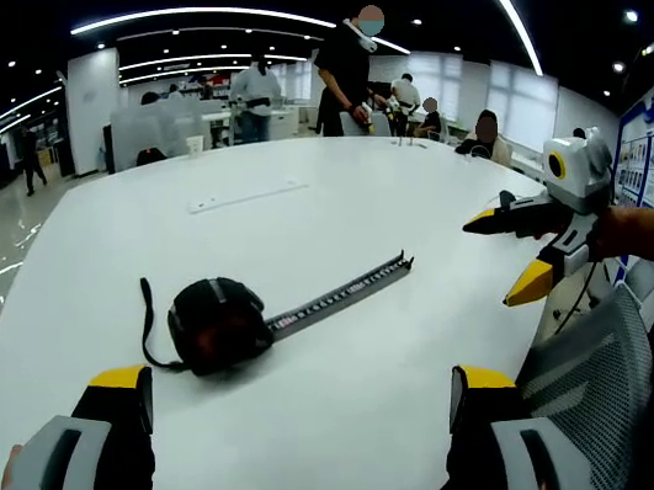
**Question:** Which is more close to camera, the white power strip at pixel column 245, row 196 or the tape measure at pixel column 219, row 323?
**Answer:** tape measure

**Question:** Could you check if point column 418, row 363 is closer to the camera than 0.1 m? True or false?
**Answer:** False

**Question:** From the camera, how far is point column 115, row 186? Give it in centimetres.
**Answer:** 64.4

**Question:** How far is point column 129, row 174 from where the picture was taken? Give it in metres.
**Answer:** 0.754

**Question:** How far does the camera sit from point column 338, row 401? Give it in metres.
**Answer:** 0.208

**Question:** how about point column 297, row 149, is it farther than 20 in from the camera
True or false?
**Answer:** True

